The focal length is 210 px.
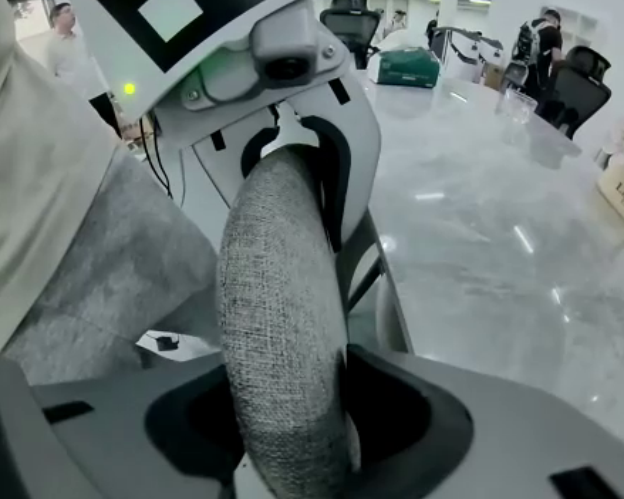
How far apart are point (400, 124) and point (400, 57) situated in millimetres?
268

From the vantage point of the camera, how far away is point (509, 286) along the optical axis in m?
0.135

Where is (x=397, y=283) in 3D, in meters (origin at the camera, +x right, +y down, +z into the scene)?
(0.061, 0.025, 0.146)

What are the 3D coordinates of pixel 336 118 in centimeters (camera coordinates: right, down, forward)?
(1.4, -7.4, 10.8)

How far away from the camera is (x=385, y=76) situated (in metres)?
0.408

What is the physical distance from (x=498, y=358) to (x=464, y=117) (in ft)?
1.407

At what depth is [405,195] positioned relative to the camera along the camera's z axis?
0.645 ft

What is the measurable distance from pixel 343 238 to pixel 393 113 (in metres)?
0.305

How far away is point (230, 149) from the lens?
113 millimetres

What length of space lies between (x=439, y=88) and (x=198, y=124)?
0.638m

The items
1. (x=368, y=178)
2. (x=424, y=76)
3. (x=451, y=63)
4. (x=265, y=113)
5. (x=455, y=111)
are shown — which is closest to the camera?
(x=265, y=113)

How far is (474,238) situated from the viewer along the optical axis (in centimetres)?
16.3

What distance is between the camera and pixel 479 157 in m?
0.239

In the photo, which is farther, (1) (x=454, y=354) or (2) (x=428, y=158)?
(2) (x=428, y=158)

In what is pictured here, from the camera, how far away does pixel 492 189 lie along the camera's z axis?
0.654ft

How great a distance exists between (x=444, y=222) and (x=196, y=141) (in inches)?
7.99

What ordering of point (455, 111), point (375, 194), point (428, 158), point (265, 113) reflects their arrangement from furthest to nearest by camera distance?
point (455, 111) > point (428, 158) > point (375, 194) > point (265, 113)

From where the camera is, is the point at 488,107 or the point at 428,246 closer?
the point at 428,246

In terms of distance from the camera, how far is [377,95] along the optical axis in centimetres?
37.8

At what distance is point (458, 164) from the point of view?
22.8cm

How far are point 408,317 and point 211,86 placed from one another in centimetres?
17.9

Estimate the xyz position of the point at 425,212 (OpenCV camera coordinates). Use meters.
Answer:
(0.106, -0.034, 0.183)
